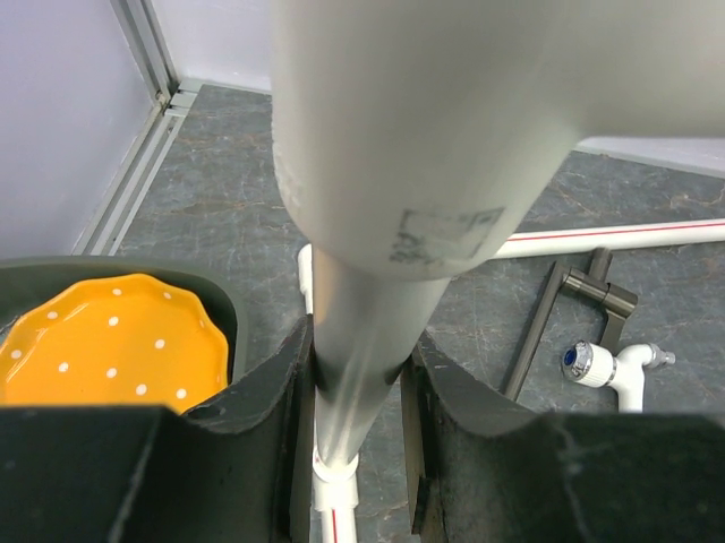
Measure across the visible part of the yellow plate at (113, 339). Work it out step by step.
Real size ≈ 17.6 cm
Opposite edges: (8, 336), (228, 345)
Size in pixels = √((228 − 8)² + (345 − 336)²) = 220 px
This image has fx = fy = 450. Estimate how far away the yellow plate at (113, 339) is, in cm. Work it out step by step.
Distance from the camera = focal length × real size ÷ size in pixels = 450 × 17.6 ÷ 220 = 36.0 cm
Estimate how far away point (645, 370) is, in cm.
42.4
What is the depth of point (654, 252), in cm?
49.2
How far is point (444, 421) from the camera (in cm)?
7.1
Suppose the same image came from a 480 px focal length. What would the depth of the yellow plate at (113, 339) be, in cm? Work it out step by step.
Distance from the camera = focal length × real size ÷ size in pixels = 480 × 17.6 ÷ 220 = 38.4 cm
